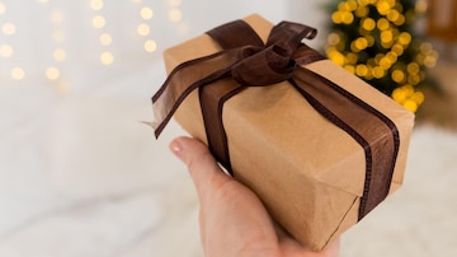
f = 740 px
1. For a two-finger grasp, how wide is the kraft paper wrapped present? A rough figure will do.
93 mm
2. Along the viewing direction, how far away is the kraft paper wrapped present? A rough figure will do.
453 mm
